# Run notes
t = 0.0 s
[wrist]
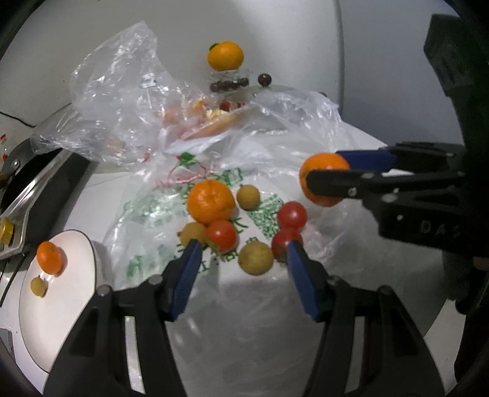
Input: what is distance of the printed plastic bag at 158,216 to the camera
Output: 19.4 centimeters
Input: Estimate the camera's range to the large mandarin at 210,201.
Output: 15.9 centimeters
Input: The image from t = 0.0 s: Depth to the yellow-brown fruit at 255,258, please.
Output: 12.7 centimeters
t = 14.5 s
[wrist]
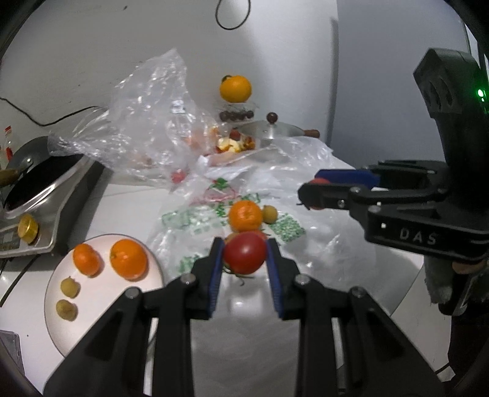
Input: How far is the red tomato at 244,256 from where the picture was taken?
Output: 10.3 centimeters
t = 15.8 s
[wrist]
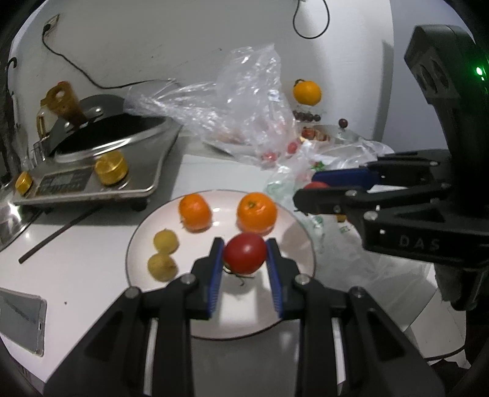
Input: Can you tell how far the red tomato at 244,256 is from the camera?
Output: 10.3 centimeters
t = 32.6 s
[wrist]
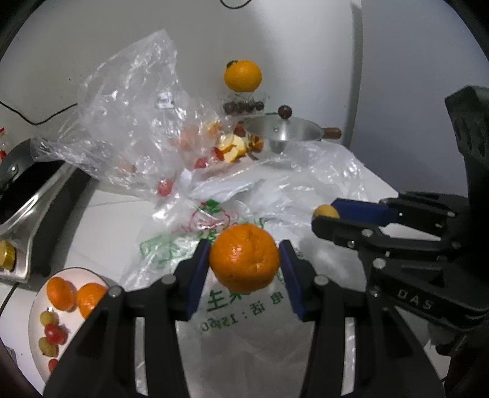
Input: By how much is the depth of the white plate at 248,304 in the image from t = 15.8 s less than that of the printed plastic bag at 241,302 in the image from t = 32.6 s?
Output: 2.2 centimeters
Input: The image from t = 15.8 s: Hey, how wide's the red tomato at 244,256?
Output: 2.8 centimeters
